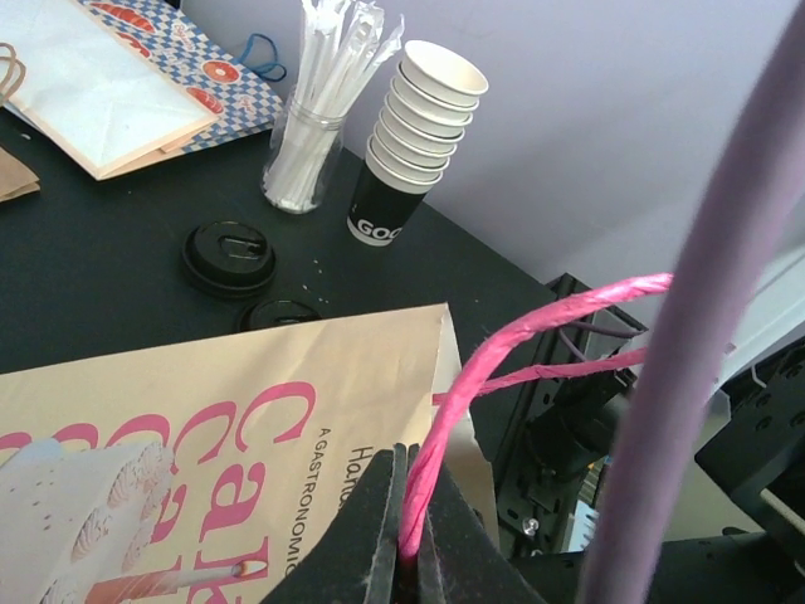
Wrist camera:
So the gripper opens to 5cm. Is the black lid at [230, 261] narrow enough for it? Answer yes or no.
No.
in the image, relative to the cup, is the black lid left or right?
Left.
